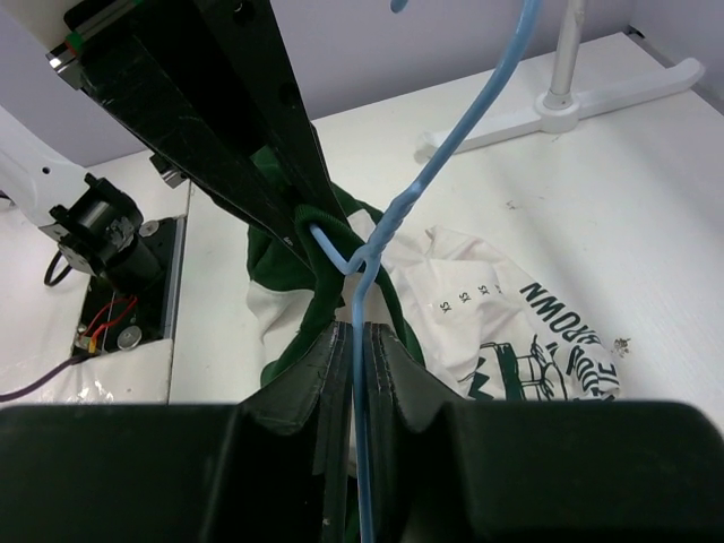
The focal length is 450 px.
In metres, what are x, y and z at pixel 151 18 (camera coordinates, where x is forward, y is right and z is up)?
(0.136, -0.064, 0.078)

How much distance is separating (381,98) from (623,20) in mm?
408

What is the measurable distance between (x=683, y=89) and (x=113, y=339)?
77.8 centimetres

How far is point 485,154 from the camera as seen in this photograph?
22.90 inches

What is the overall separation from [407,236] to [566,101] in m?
0.272

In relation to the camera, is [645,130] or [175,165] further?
[645,130]

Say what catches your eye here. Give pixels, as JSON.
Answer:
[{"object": "hanger wire", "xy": [364, 283]}]

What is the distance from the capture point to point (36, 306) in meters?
0.578

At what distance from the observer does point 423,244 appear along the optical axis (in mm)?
511

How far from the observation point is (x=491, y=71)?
0.694m

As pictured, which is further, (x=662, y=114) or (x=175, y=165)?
(x=662, y=114)

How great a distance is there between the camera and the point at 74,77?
0.462 feet

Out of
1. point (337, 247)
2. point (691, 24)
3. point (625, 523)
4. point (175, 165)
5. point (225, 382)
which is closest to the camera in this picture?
point (625, 523)

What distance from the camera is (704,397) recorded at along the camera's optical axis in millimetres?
359

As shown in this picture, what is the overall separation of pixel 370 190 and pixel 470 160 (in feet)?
0.446

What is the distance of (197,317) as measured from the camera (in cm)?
51.5

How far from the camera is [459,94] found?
671mm

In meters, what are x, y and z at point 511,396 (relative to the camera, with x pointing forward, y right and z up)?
(0.376, 0.130, -0.107)
